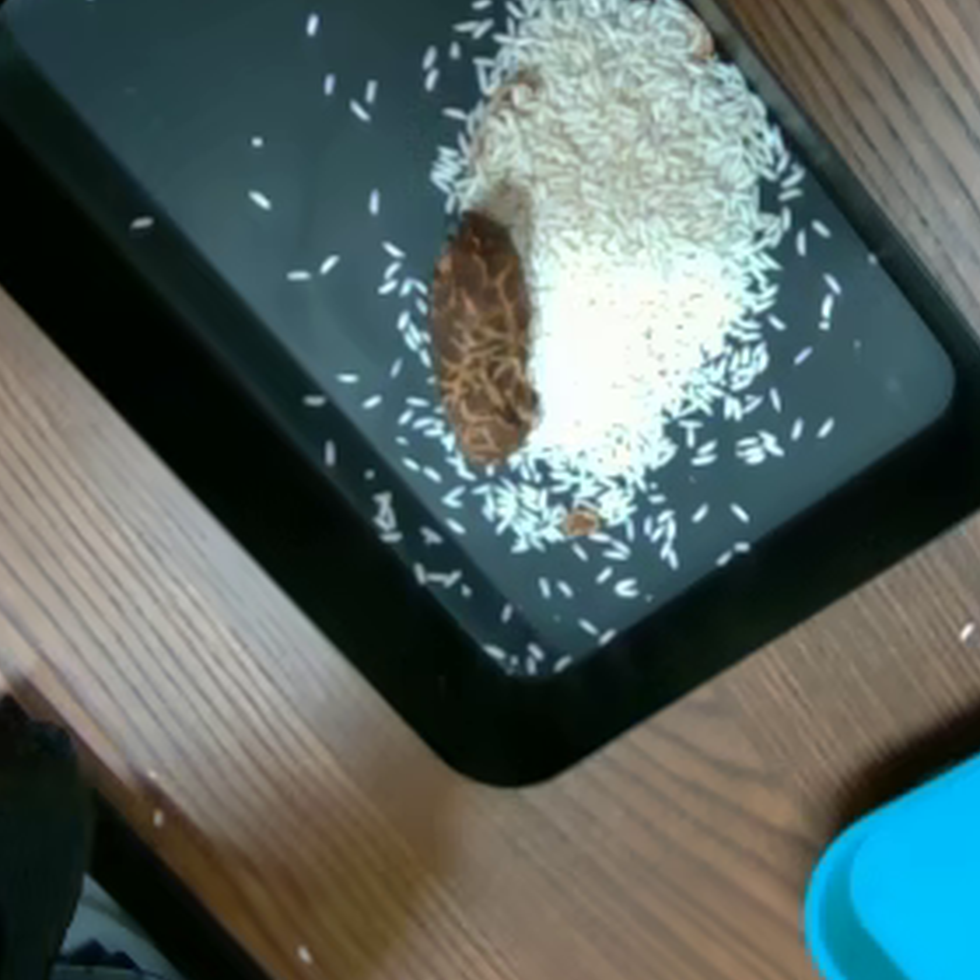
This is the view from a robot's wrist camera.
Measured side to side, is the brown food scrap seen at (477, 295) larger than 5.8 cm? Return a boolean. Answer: false
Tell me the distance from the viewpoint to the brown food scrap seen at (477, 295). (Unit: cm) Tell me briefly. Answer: Looks like 29.1 cm.
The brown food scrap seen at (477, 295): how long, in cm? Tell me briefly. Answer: Around 6.7 cm long.
